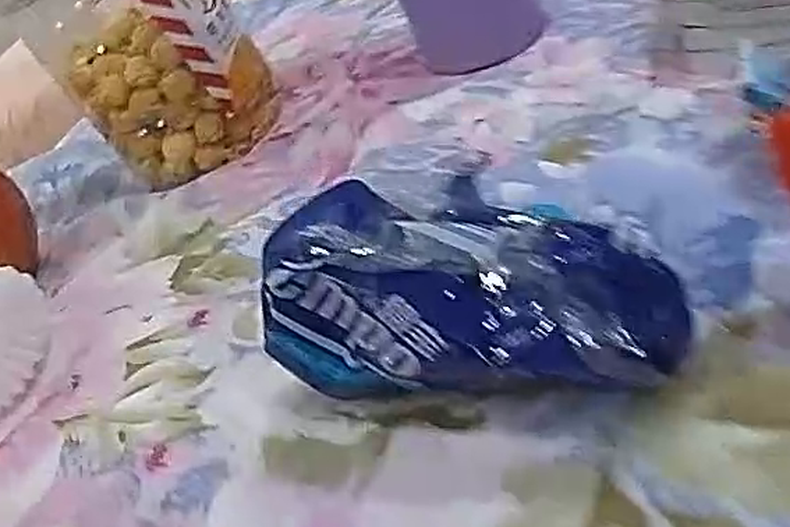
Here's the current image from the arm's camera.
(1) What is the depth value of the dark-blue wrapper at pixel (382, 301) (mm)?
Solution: Approx. 197 mm.
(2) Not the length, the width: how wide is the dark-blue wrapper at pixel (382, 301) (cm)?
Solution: Approx. 4.7 cm.
